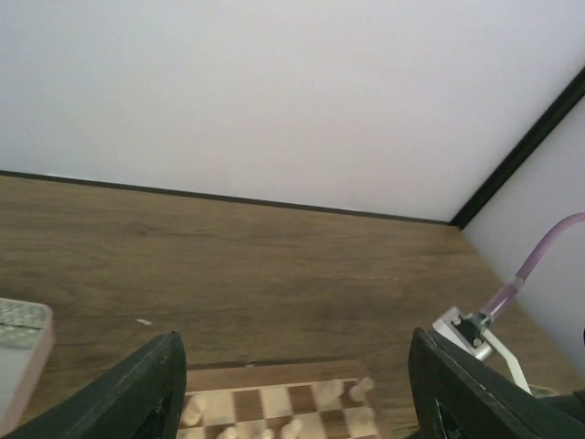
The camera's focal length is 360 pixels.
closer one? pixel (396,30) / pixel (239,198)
Pixel (396,30)
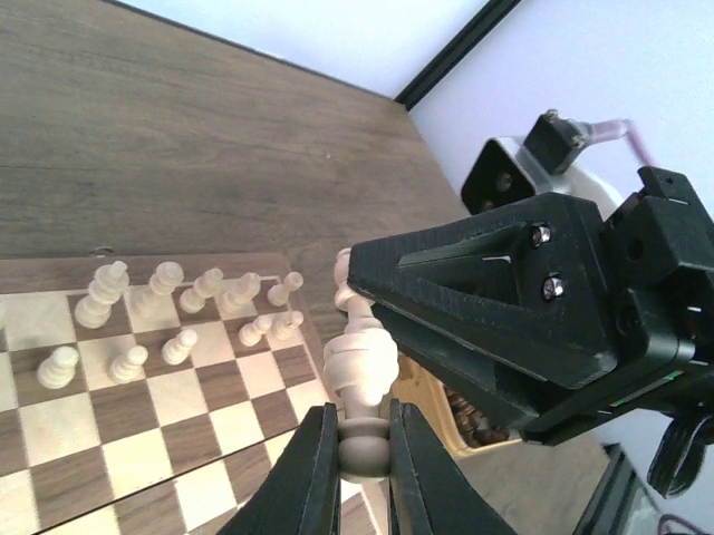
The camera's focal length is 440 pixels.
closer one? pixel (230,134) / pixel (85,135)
Pixel (85,135)
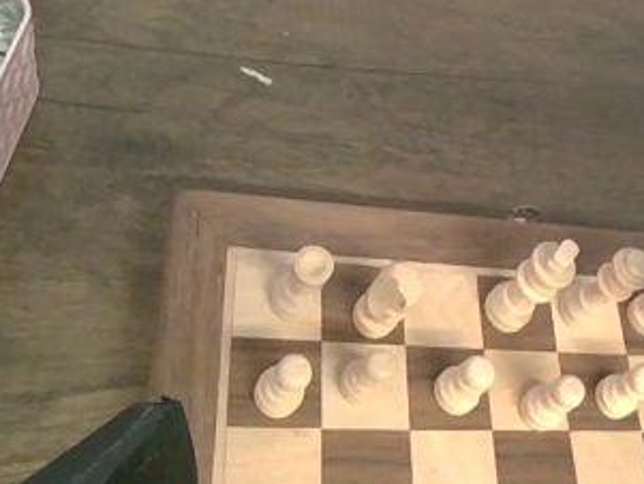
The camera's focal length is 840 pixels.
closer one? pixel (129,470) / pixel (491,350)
Pixel (129,470)
